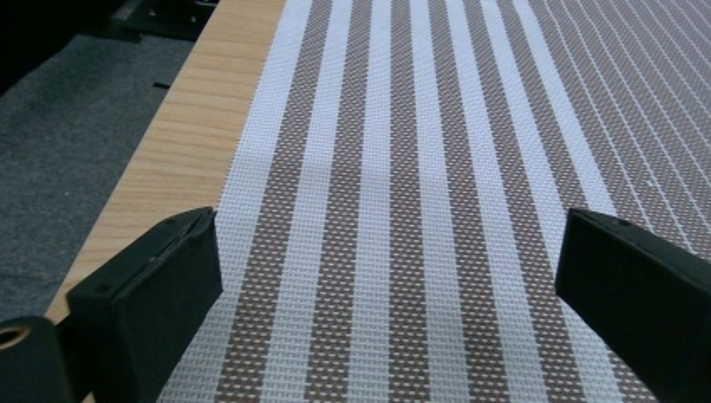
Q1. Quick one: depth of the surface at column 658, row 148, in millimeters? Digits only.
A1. 168

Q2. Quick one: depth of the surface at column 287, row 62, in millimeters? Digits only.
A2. 172

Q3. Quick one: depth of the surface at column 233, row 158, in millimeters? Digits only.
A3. 136

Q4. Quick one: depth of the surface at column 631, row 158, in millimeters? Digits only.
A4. 162

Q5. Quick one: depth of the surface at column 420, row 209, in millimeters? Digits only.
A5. 133

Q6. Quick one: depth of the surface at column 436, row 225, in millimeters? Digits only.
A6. 129

